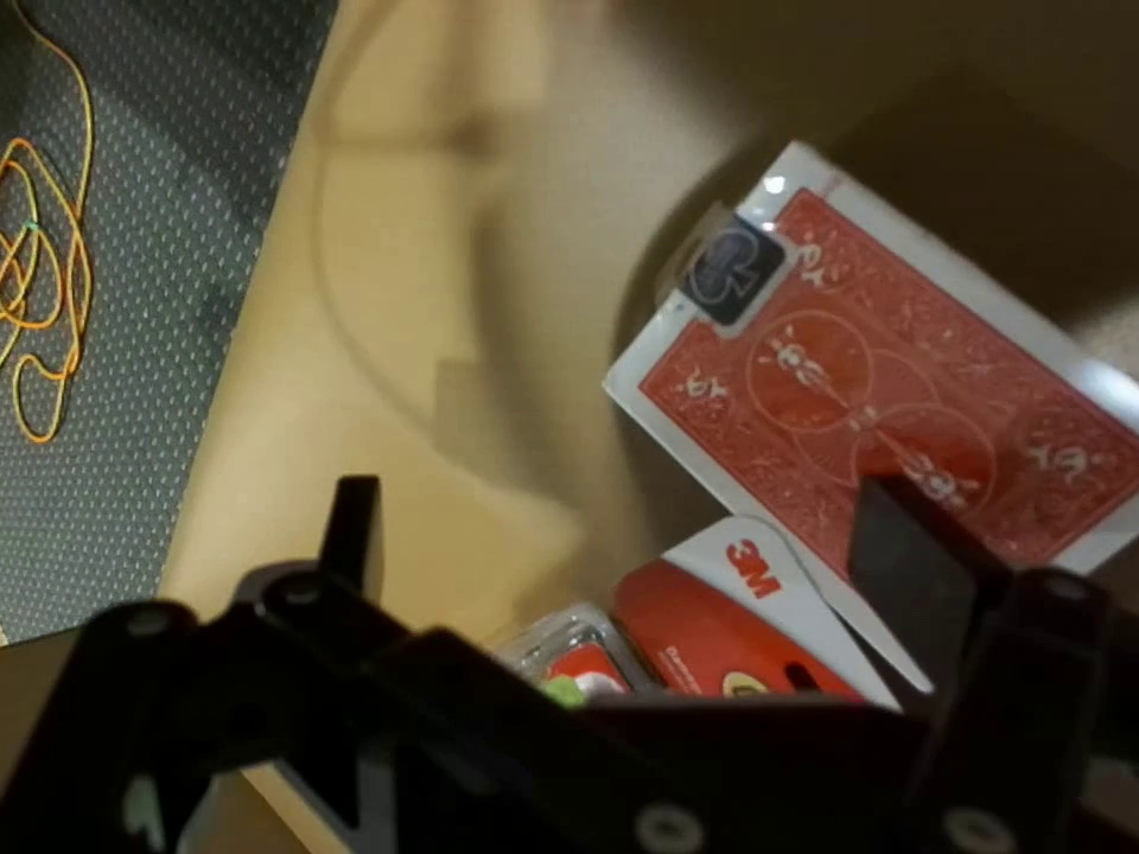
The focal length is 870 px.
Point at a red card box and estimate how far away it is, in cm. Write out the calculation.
Location: (883, 380)
Edges: (818, 557), (1006, 292)
Apparent size = sqrt((1006 - 818)**2 + (557 - 292)**2) = 325 px
Actual size ~ 6.1 cm
Distance from the camera = focal length * actual size / apparent size = 870 * 6.1 / 325 = 16.3 cm
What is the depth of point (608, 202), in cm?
24.4
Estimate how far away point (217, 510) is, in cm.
39.0
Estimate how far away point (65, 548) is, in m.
1.46
